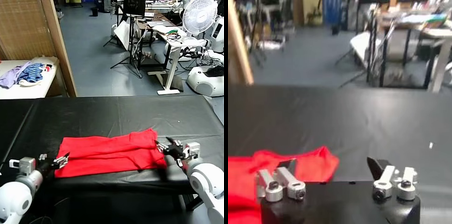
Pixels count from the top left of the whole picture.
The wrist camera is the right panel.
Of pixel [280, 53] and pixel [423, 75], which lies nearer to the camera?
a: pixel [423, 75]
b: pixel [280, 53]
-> a: pixel [423, 75]
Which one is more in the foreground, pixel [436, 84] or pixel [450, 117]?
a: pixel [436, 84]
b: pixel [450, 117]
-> b: pixel [450, 117]
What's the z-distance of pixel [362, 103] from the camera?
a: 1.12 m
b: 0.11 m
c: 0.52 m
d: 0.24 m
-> c: 0.52 m
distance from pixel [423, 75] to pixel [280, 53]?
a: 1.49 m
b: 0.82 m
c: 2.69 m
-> c: 2.69 m
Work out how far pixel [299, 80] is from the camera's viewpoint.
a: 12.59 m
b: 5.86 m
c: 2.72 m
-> c: 2.72 m
